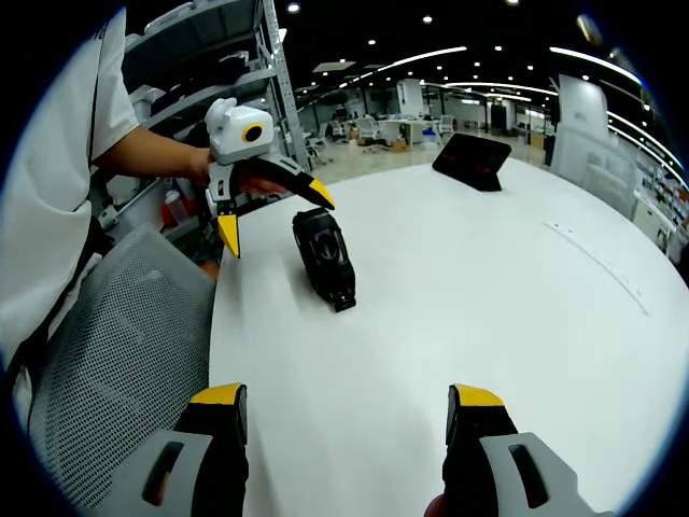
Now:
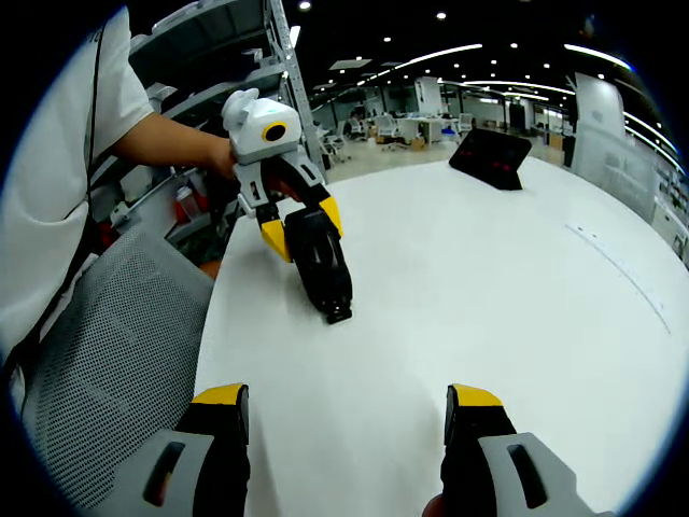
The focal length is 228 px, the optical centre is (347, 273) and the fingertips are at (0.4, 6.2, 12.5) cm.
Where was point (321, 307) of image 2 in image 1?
[328, 298]
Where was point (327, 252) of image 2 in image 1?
[335, 249]
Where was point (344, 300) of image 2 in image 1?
[349, 291]
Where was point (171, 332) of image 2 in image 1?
[177, 330]
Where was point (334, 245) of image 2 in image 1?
[340, 242]
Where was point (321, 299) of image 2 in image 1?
[328, 292]
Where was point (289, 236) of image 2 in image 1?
[299, 235]
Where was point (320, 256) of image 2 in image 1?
[330, 253]
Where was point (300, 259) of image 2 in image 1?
[308, 255]
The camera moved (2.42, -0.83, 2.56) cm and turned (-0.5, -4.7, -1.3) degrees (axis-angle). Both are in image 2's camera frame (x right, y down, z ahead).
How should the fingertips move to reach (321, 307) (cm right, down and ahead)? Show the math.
Same point in image 1: (328, 298)
Lens distortion: small
With the camera's turn undone = (328, 298) rotated by (0.5, 4.7, 1.3) degrees = (346, 296)
Parallax in x = 346 − 321 = 25 px
Pixels from centre = 346 − 347 = -1 px
Depth = (focal length × move right − pixels from centre × move ahead) ÷ parallax = (228 × 2.42 − (-1) × 2.56) ÷ 25 = (551.76 − (-2.56)) ÷ 25 = 554.32 ÷ 25 = 22.2 cm
Right of the camera = (x − centre x) × depth ÷ focal length = (321 − 347) × 22.2 ÷ 228 = -2.5 cm
Down from the camera = (y − centre y) × depth ÷ focal length = (307 − 273) × 22.2 ÷ 228 = 3.3 cm
Offset = (right, down, depth) − fingertips = (-2.5, 3.3, 22.2) − (0.4, 6.2, 12.5) = (-2.9, -2.9, 9.7) cm
Between the fingers? no
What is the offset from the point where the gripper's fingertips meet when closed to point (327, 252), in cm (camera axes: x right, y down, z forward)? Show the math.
Same point in image 1: (335, 249)
Lens distortion: small
With the camera's turn undone = (335, 249) rotated by (0.5, 4.7, 1.3) degrees = (354, 247)
Parallax in x = 354 − 327 = 27 px
Pixels from centre = 354 − 347 = 7 px
Depth = (focal length × move right − pixels from centre × move ahead) ÷ parallax = (228 × 2.42 − 7 × 2.56) ÷ 27 = (551.76 − 17.92) ÷ 27 = 533.84 ÷ 27 = 19.8 cm
Right of the camera = (x − centre x) × depth ÷ focal length = (327 − 347) × 19.8 ÷ 228 = -1.7 cm
Down from the camera = (y − centre y) × depth ÷ focal length = (252 − 273) × 19.8 ÷ 228 = -1.8 cm
Offset = (right, down, depth) − fingertips = (-1.7, -1.8, 19.8) − (0.4, 6.2, 12.5) = (-2.1, -8.0, 7.3) cm
Between the fingers? no
